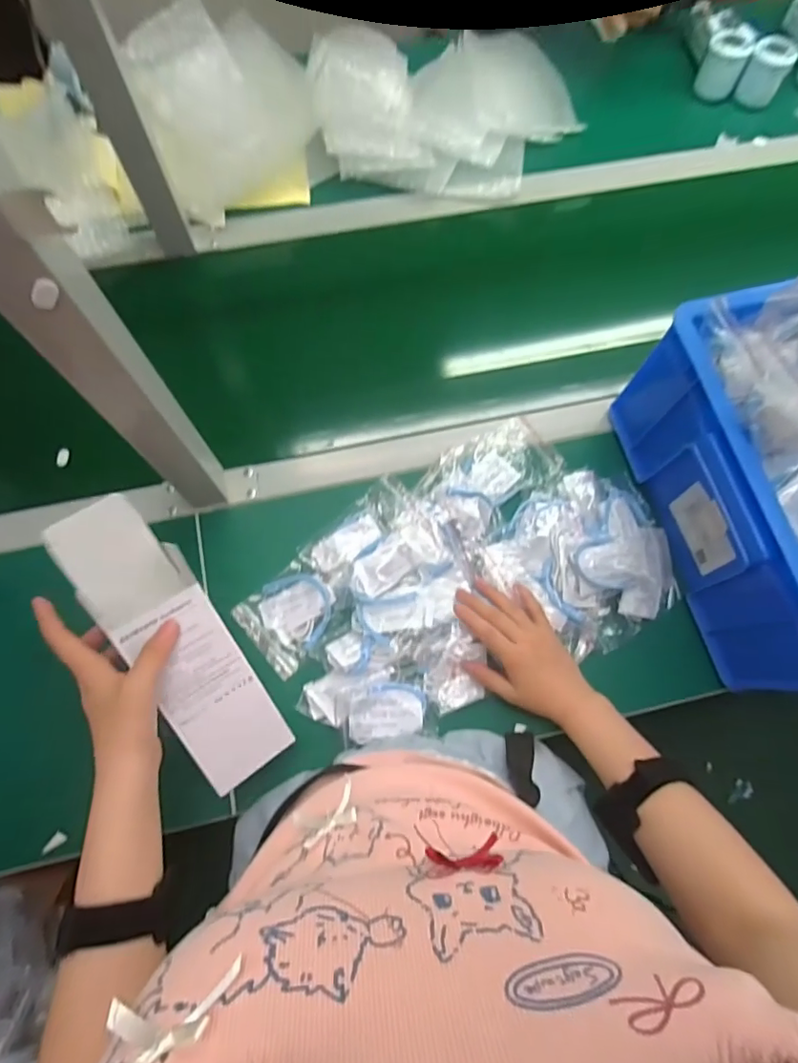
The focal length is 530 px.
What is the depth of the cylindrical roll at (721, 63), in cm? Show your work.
Endpoints: (742, 24), (706, 102)
True span: about 12.1 cm
Span in the image = sqrt((742 - 706)^2 + (102 - 24)^2) = 86 px
Depth = focal length * true span / span in the image = 530 * 12.1 / 86 = 74.6 cm
